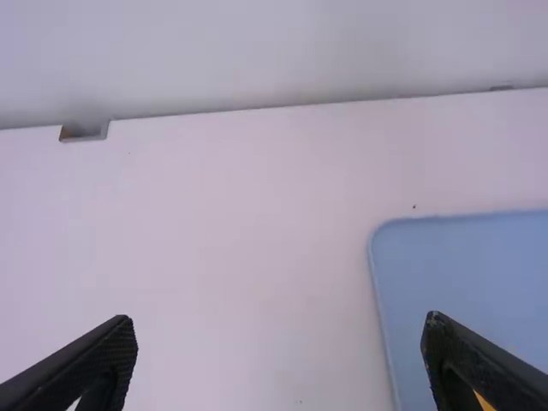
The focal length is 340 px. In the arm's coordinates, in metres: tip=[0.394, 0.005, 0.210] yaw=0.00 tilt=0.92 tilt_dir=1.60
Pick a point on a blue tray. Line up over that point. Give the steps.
Blue tray: pixel (462, 283)
Spot straight below the gripper: (290, 365)
Gap right in the image ≈ 0.177 m
Gap up in the image ≈ 0.073 m
Image right, in the arm's axes = (cos(yaw), sin(yaw)) = (cos(0.00), sin(0.00)) = (1.000, 0.000)
Image up, in the arm's axes = (-sin(yaw), cos(yaw)) = (0.000, 1.000)
Move = gap right · image right + gap up · image up = 0.177 · (1.000, 0.000) + 0.073 · (0.000, 1.000) = (0.177, 0.073) m
Target = tip + move = (0.394, 0.005) + (0.177, 0.073) = (0.571, 0.078) m
Distance to move = √(0.177² + 0.073²) = 0.191 m
Lined up already (within 0.02 m)? 0.191 ≥ 0.02, so no
